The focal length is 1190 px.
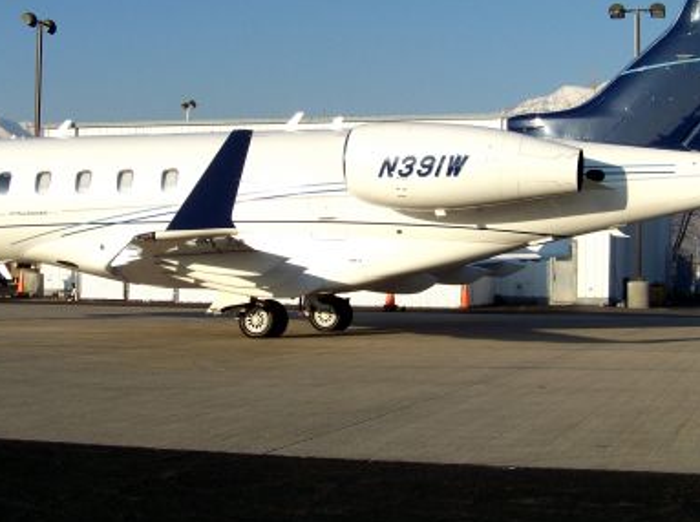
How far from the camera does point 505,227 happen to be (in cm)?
1987

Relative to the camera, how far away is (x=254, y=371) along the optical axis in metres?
15.7

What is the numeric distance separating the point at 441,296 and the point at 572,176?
20312 mm

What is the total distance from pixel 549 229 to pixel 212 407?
924 cm

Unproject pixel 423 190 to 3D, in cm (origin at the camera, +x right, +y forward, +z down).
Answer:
(119, 1930, -115)

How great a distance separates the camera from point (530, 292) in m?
42.4

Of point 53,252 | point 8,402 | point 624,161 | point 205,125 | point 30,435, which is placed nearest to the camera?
point 30,435

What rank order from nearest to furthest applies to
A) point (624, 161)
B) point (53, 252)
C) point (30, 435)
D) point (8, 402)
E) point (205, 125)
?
1. point (30, 435)
2. point (8, 402)
3. point (624, 161)
4. point (53, 252)
5. point (205, 125)

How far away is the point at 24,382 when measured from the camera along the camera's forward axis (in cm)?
1409

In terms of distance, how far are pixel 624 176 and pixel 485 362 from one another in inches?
172

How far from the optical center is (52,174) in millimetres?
22693

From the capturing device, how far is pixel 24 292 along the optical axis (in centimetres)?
4262

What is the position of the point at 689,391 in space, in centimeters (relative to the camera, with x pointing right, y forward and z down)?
(392, 1371, 151)

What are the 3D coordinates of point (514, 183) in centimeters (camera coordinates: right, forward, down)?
(260, 1874, -123)

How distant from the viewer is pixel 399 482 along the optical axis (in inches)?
324

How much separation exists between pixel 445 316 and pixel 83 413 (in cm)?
1964

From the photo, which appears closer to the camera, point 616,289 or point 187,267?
point 187,267

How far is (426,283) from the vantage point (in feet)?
72.7

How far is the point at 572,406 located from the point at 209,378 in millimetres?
4747

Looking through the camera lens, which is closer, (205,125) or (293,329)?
(293,329)

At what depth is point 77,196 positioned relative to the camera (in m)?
22.4

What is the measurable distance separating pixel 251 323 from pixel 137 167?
3.76 metres

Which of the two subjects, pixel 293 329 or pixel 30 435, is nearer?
pixel 30 435
